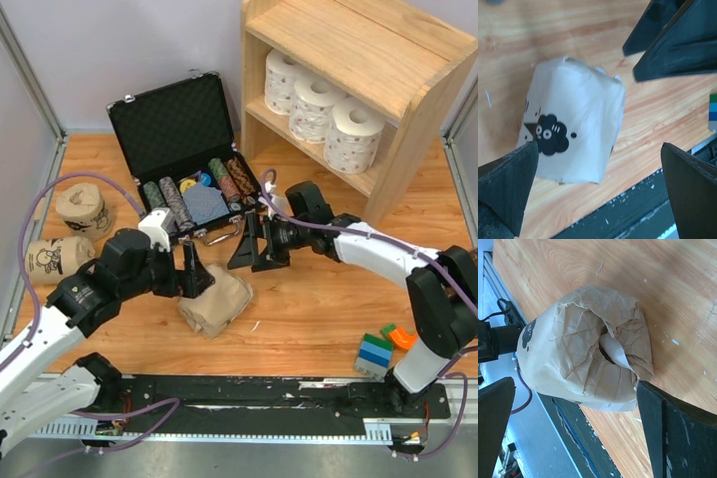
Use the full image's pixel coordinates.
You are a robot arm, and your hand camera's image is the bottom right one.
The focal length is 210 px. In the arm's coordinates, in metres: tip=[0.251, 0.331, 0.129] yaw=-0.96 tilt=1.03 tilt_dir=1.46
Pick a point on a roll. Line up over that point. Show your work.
Roll: at (583, 348)
Where the gripper would land: (630, 366)
Offset right in the image ≈ -0.018 m
Offset up in the image ≈ 0.018 m
Image right, in the arm's axes = (cos(yaw), sin(yaw)) = (cos(-0.96), sin(-0.96)) = (0.574, -0.819)
Image up, in the arm's axes = (-sin(yaw), cos(yaw)) = (0.819, 0.574)
Move = offset right * image right + offset up * image up = -0.018 * (0.574, -0.819) + 0.018 * (0.819, 0.574) = (0.004, 0.025) m
Target = tip + move = (0.251, 0.331) + (0.004, 0.025) = (0.255, 0.356) m
Length of the move = sqrt(0.004^2 + 0.025^2) = 0.025 m
Lined up before moving (within 0.02 m)? 0.025 >= 0.02, so no
